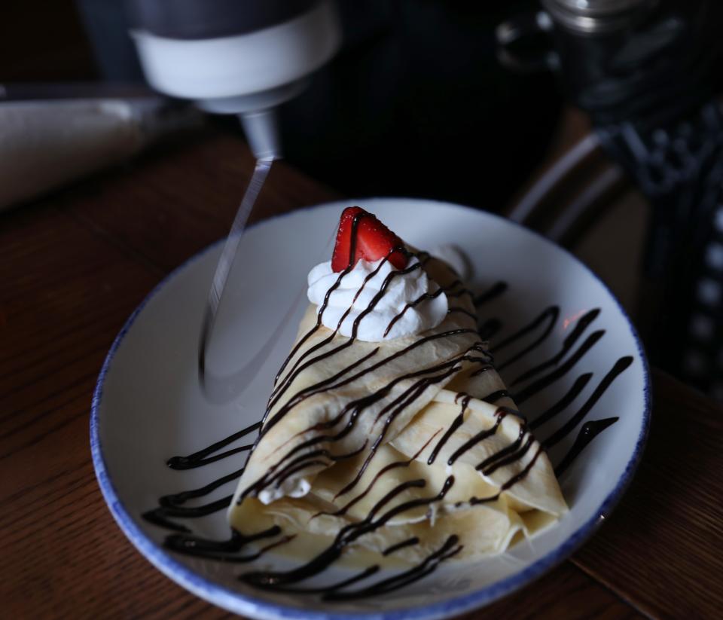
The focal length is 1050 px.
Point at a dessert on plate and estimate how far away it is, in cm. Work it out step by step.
Location: (391, 424)
Endpoints: (370, 213), (400, 584)
Size in the image = sqrt((400 - 370)^2 + (584 - 213)^2) = 372 px
Real size ≈ 15.5 cm
Distance = focal length * real size / size in the image = 1050 * 15.5 / 372 = 43.8 cm
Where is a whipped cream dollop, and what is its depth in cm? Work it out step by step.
Location: (383, 306)
Endpoints: (306, 291), (446, 308)
Size in the image = sqrt((446 - 306)^2 + (308 - 291)^2) = 141 px
Real size ≈ 6.3 cm
Distance = focal length * real size / size in the image = 1050 * 6.3 / 141 = 46.9 cm
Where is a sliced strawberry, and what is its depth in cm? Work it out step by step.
Location: (365, 241)
Endpoints: (337, 233), (406, 256)
Size in the image = sqrt((406 - 337)^2 + (256 - 233)^2) = 73 px
Real size ≈ 3.3 cm
Distance = focal length * real size / size in the image = 1050 * 3.3 / 73 = 47.5 cm
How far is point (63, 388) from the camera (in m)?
0.498
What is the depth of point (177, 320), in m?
0.514
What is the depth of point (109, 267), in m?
0.572
